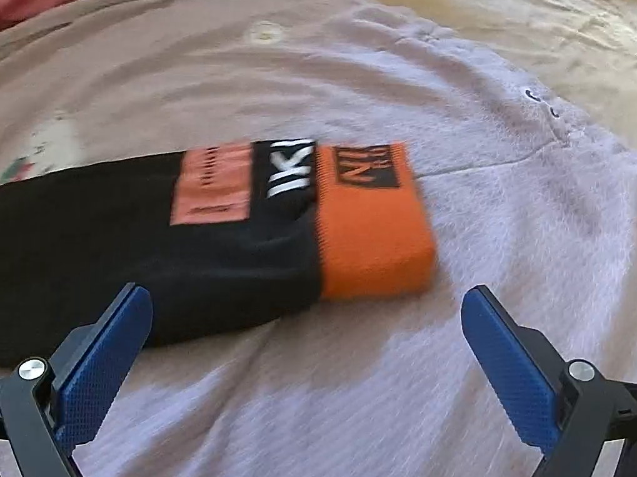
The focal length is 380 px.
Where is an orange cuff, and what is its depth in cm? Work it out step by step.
Pixel: (372, 234)
Edges: (317, 224), (427, 217)
Apparent span = √((427 − 317)² + (224 − 217)²) = 110 px
Real span ≈ 4.9 cm
Depth = focal length × real span ÷ apparent span = 380 × 4.9 ÷ 110 = 16.9 cm
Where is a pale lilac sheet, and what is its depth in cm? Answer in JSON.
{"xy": [372, 427], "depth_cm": 12.0}
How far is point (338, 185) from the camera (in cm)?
18.4
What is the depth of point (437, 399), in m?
0.123
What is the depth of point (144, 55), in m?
0.303
